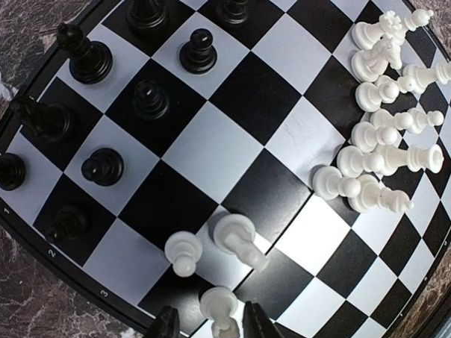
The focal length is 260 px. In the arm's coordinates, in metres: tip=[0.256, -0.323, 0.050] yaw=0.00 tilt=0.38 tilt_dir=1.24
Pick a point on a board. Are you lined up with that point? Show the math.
Board: pixel (239, 145)
Going straight down, the gripper lands at: (207, 301)
Offset right in the image ≈ 0.016 m
Offset up in the image ≈ 0.068 m
Image right, in the arm's axes = (cos(yaw), sin(yaw)) = (cos(0.00), sin(0.00)) = (1.000, 0.000)
Image up, in the arm's axes = (-sin(yaw), cos(yaw)) = (0.000, 1.000)
Move = offset right × image right + offset up × image up = 0.016 × (1.000, 0.000) + 0.068 × (0.000, 1.000) = (0.016, 0.068) m
New position = tip + move = (0.256, -0.323) + (0.016, 0.068) = (0.272, -0.255) m
Length of the move = √(0.016² + 0.068²) = 0.070 m
Lined up (within 0.02 m)? 0.070 ≥ 0.02, so no
